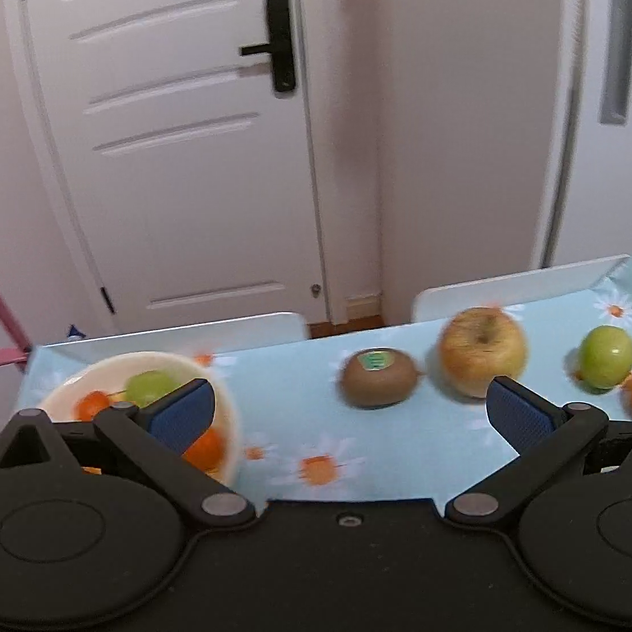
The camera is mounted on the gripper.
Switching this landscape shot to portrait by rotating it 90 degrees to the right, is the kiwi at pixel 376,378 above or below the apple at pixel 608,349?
above
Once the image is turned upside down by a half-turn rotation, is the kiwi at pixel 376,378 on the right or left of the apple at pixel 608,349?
right
